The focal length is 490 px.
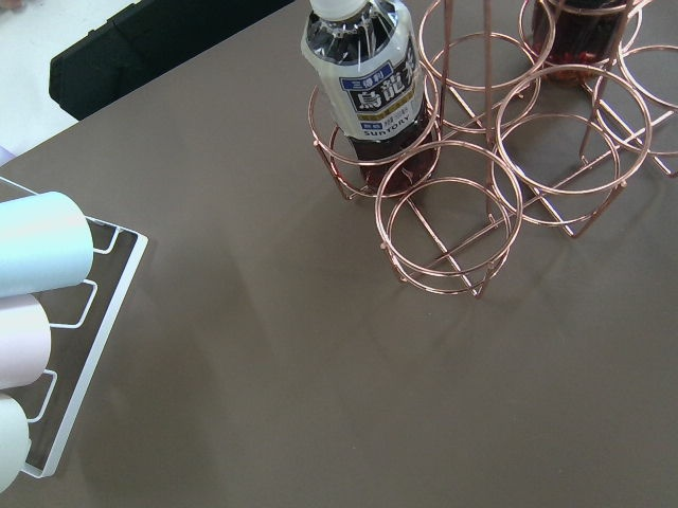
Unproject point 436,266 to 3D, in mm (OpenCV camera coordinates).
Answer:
(80, 8, 405)

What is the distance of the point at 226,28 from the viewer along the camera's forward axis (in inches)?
21.28

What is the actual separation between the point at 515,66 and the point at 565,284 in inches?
7.77

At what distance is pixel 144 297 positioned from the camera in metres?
0.45

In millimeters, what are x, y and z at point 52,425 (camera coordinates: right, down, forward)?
(-254, 150, 434)

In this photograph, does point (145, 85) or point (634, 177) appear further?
point (145, 85)

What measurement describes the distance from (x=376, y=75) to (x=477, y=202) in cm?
18.3

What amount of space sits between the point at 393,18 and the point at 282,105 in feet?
0.77

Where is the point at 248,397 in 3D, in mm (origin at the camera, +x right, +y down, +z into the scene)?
(-76, 117, 410)

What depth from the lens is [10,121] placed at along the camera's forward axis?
679 millimetres

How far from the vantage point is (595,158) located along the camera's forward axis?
399 millimetres

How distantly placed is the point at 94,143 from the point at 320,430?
0.37 m

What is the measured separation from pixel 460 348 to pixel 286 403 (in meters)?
0.15

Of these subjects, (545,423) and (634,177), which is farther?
(634,177)

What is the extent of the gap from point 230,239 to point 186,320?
0.267 feet

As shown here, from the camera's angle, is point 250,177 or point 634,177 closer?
point 634,177

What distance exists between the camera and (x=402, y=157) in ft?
1.02

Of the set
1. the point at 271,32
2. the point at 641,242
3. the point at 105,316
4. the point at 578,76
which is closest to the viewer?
the point at 641,242

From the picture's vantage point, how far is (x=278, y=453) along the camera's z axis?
39.3 cm

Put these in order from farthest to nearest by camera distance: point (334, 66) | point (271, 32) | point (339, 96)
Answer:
point (271, 32) > point (339, 96) > point (334, 66)

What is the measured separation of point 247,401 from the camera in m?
0.41

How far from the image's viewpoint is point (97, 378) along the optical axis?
0.44 metres

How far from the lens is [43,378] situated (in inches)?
17.49
